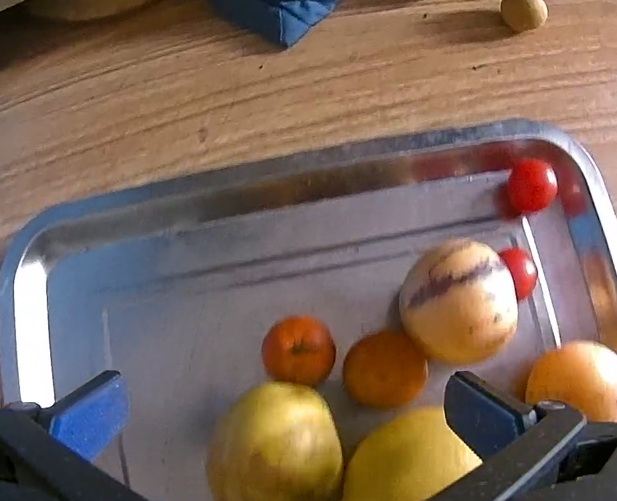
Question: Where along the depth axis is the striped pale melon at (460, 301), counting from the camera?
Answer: roughly 17.0 cm

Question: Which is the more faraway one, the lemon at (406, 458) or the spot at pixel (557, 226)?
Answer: the spot at pixel (557, 226)

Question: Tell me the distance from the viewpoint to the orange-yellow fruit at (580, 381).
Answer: roughly 17.0 cm

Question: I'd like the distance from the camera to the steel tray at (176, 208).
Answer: roughly 22.5 cm

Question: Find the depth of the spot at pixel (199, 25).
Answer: roughly 27.1 cm

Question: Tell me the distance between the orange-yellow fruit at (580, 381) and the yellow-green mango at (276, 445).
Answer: roughly 12.0 cm

